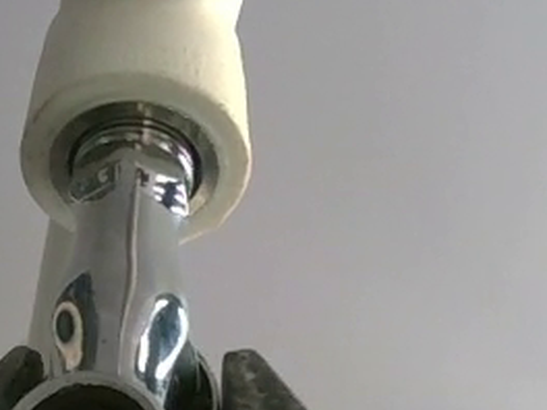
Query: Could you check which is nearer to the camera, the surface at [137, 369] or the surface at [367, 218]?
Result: the surface at [137, 369]
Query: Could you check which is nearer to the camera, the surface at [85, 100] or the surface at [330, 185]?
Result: the surface at [85, 100]
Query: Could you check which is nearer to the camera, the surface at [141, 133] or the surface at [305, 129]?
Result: the surface at [141, 133]
